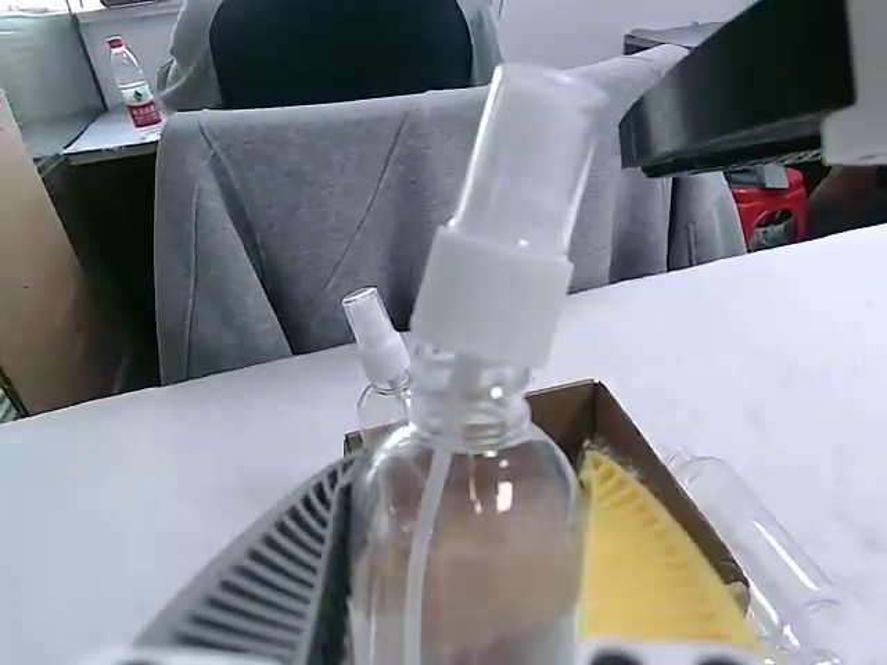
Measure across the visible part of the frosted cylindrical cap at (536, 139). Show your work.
Actual span ~ 3.2 cm
Edges: (507, 244), (556, 70)
Span in the image = sqrt((556 - 507)**2 + (244 - 70)**2) = 181 px
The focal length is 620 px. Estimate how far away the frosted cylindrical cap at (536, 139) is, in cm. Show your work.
Distance from the camera = focal length * actual span / span in the image = 620 * 3.2 / 181 = 11.0 cm
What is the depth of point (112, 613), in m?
0.349
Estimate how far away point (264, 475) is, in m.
0.425
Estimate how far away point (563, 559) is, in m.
0.125
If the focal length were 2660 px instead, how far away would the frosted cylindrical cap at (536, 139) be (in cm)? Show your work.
Distance from the camera = focal length * actual span / span in the image = 2660 * 3.2 / 181 = 47.0 cm
